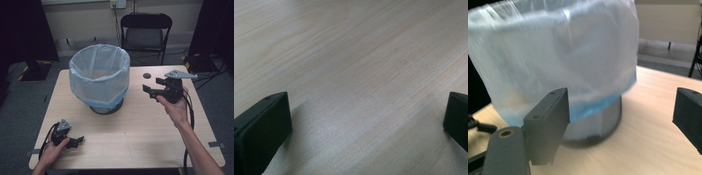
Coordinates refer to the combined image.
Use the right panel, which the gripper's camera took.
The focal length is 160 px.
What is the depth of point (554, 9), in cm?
33.6
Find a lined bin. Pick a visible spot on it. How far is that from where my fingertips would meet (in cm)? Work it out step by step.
Where the fingertips would meet: pixel (620, 96), depth ≈ 11.2 cm
Lined bin: pixel (562, 62), depth ≈ 18.5 cm
Forward = object depth − fingertip depth = 18.5 − 11.2 = 7.3 cm
Right of the fingertips ≈ -6.1 cm
Down from the fingertips ≈ -3.6 cm
Total distance = √(forward² + right² + down²) = √(7.3² + (-6.1)² + (-3.6)²) = 10.2 cm
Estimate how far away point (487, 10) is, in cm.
26.3
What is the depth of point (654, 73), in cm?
50.9
